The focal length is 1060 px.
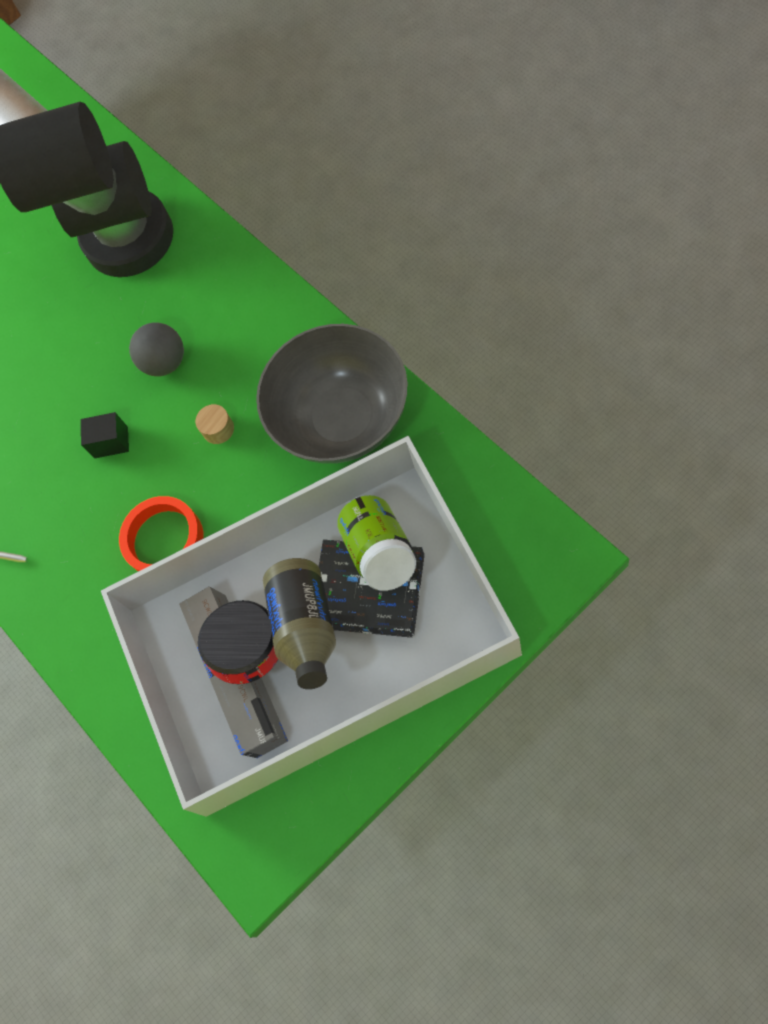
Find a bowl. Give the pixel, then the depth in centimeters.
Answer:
(332, 393), 129.3 centimeters

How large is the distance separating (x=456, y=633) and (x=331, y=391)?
13.47 inches

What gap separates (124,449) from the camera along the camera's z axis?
1.305 meters

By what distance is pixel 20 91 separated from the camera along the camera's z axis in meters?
1.200

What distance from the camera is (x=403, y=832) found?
174.9 centimetres

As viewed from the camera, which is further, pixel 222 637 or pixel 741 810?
pixel 741 810

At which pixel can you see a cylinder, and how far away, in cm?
(214, 424), 127.5 cm

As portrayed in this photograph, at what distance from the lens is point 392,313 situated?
2.117 meters

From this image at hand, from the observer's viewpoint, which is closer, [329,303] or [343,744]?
[343,744]

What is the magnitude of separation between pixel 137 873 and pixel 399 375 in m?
1.045

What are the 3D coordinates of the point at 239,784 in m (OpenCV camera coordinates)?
(-0.147, 0.278, 1.079)

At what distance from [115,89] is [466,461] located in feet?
5.537

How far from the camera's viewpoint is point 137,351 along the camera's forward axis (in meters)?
1.293

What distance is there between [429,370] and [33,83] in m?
0.859

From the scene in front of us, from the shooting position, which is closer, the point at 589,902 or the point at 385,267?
the point at 589,902

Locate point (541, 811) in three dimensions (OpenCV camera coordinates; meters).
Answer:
(0.257, 0.489, 1.727)

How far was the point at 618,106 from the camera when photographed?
221.5 centimetres

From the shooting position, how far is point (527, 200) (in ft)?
7.102

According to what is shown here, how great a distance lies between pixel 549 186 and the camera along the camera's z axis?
216.9 centimetres
